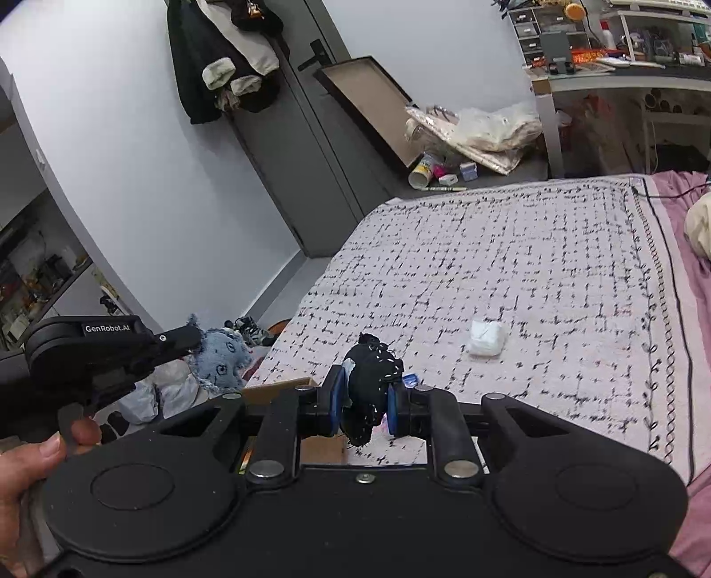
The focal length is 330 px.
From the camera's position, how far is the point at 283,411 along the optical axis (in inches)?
3.19

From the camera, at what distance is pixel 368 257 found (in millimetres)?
677

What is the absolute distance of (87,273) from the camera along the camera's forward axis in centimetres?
173.2

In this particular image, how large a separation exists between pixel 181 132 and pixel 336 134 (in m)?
0.73

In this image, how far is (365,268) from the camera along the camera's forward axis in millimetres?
652

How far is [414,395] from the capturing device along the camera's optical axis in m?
0.10

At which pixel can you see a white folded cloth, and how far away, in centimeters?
[487,339], 36.9 centimeters

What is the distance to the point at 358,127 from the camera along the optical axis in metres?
0.87

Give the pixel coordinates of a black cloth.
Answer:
(372, 378)

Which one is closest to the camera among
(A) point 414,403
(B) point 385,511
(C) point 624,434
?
(B) point 385,511

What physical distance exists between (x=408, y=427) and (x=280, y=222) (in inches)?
70.94

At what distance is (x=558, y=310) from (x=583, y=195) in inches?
11.84

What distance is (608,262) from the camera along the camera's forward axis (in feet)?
1.24

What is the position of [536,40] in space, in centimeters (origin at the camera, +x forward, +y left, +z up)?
(62.3, -47.0, 69.4)

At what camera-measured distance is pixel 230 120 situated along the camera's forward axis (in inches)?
56.50

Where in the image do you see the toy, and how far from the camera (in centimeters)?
[220, 358], 24.7 centimeters

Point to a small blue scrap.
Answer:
(411, 380)

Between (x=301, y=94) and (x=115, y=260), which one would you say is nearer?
(x=115, y=260)

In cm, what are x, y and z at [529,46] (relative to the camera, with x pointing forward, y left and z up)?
(64.4, -45.5, 68.1)

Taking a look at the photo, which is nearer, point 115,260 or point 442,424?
point 442,424

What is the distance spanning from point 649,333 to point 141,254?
152.6 centimetres
